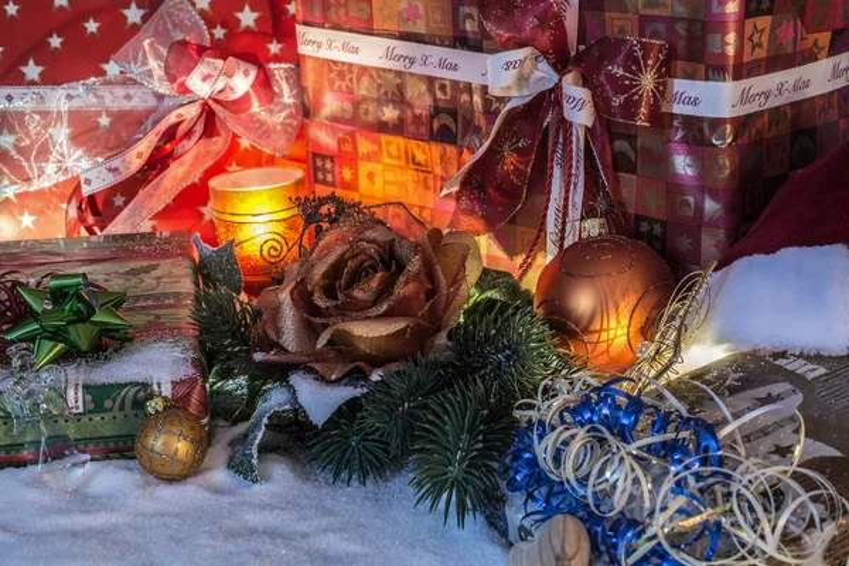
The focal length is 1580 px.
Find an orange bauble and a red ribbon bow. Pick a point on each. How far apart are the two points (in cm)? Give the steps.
Orange bauble: at (604, 297), depth ≈ 88.0 cm
Red ribbon bow: at (218, 77), depth ≈ 111.8 cm
Offset across the image ≈ 29.1 cm
Depth offset = 111.8 - 88.0 = 23.8 cm
Distance = √(offset across the image² + depth offset²) = √(29.1² + 23.8²) = 37.6 cm
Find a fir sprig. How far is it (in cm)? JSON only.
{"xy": [461, 450], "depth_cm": 75.9}
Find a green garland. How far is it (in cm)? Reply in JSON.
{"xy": [411, 396], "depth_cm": 79.8}
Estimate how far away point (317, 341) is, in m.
0.815
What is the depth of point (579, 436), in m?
0.703
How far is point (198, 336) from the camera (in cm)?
88.5
